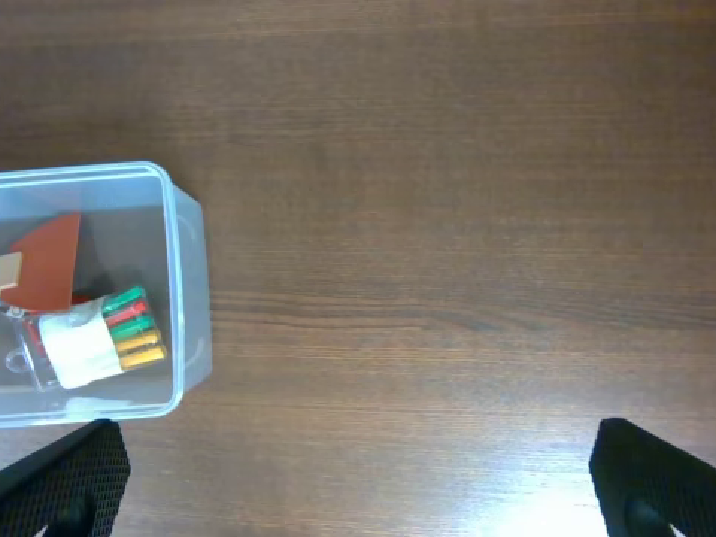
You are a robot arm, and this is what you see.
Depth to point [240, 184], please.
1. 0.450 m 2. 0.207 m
1. 0.450 m
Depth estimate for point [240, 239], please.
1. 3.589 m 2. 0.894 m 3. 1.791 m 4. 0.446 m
4. 0.446 m
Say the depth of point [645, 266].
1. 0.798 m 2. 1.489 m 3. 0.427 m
3. 0.427 m
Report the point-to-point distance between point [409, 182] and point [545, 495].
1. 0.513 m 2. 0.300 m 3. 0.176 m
2. 0.300 m
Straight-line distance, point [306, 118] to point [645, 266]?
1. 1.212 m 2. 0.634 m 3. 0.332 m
3. 0.332 m
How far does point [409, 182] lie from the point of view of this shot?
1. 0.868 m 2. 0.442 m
2. 0.442 m
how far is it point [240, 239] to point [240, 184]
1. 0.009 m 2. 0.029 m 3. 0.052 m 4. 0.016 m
3. 0.052 m
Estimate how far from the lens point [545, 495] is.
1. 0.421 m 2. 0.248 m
1. 0.421 m
